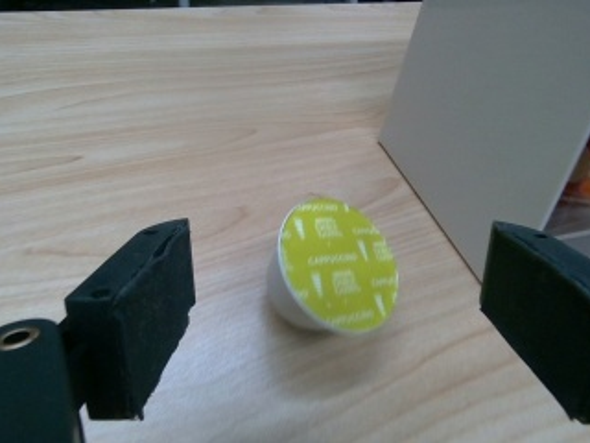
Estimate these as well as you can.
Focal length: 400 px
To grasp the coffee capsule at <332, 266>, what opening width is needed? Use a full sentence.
The coffee capsule at <332, 266> is roughly 5.0 cm across.

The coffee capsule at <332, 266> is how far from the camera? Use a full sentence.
The distance between the lens and the coffee capsule at <332, 266> is 15.0 cm.

